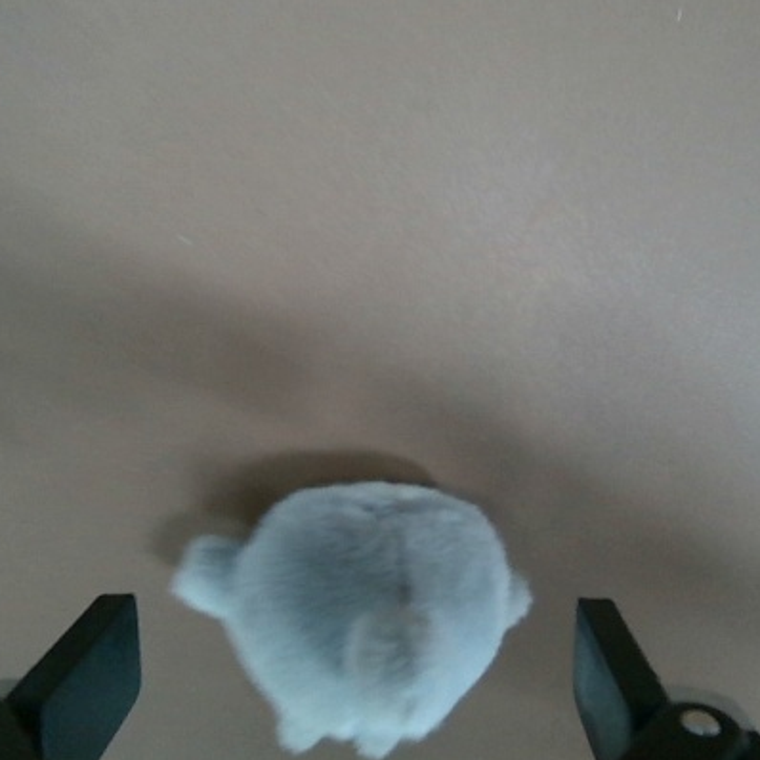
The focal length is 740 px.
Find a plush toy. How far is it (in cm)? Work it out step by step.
Pixel: (369, 600)
Edge pixels: (252, 679), (482, 515)
Size in pixels = sqrt((482 - 252)^2 + (679 - 515)^2) = 282 px
Real size ≈ 8.7 cm
Distance = focal length * real size / size in pixels = 740 * 8.7 / 282 = 22.8 cm
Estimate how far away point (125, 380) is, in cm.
23.6
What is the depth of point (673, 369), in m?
0.28
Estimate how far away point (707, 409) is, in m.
0.29
